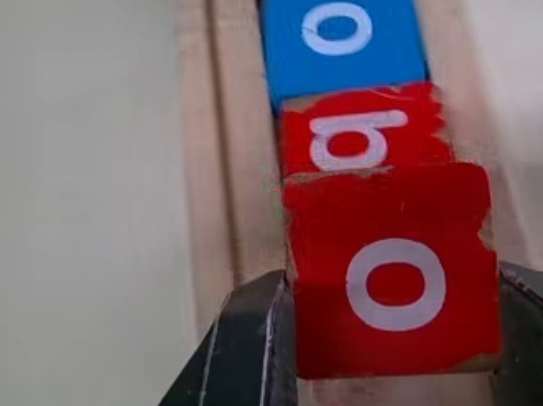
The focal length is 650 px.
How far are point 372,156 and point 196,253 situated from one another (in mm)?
38

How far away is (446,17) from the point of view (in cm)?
13.9

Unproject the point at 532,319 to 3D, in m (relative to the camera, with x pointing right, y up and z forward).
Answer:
(0.032, -0.014, 0.078)

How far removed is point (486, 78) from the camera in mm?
134

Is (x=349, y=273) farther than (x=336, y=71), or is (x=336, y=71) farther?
(x=336, y=71)

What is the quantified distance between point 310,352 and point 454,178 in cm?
3.2

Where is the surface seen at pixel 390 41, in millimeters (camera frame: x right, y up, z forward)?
(24, 32, 130)

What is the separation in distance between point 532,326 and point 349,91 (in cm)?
6.3

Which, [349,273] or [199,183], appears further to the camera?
[199,183]

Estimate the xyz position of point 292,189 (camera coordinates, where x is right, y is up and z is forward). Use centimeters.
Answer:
(0.3, 0.2, 9.7)

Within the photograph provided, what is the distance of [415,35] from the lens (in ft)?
0.43

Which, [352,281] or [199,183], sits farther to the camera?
[199,183]

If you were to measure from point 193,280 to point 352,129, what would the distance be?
0.136ft

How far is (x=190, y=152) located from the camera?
0.441 ft

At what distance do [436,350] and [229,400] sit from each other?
34 millimetres

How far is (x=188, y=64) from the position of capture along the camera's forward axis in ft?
0.47

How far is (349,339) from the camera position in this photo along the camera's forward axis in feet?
0.29

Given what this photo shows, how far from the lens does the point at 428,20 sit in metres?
0.14

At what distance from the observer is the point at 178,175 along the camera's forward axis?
13.5 centimetres

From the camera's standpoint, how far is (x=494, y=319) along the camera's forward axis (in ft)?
0.28

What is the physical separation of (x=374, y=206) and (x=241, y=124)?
48 millimetres
